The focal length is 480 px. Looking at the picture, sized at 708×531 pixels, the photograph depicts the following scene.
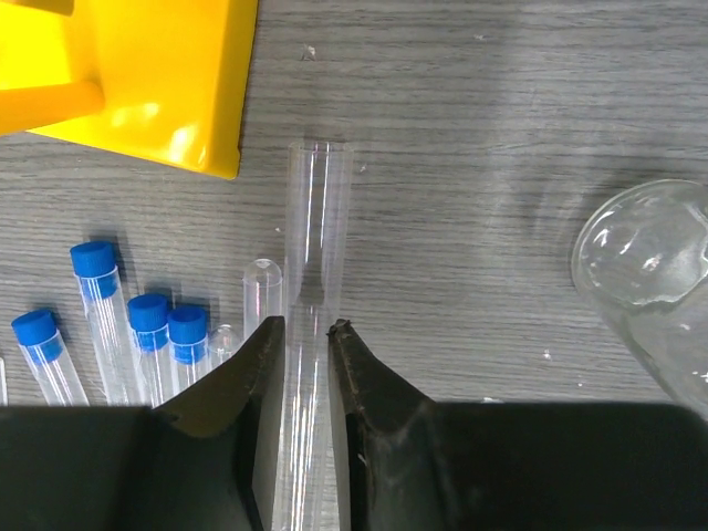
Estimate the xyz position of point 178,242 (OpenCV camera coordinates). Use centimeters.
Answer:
(-5.8, -0.7, 15.3)

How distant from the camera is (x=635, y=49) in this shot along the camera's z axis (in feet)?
0.427

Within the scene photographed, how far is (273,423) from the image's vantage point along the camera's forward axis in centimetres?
10.4

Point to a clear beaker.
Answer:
(675, 288)

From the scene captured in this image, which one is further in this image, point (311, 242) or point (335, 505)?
point (335, 505)

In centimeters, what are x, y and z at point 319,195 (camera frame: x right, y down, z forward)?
(-1.1, -2.1, 14.6)

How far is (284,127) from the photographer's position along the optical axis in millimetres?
139

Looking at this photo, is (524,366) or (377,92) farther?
(524,366)

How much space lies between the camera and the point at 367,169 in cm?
14.3

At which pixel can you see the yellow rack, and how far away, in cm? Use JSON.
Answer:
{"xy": [149, 77], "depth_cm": 12.0}

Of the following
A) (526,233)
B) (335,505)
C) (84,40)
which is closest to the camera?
(84,40)

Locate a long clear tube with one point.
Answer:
(318, 221)

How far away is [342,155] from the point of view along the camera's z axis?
14.2 cm

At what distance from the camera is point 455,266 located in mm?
154

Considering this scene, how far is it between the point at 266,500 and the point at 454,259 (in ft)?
0.304

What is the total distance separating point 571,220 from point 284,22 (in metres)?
0.100

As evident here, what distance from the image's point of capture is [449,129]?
0.138 meters

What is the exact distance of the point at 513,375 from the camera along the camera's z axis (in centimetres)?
16.9

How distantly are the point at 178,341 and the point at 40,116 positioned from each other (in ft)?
0.271

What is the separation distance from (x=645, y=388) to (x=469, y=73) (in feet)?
0.400
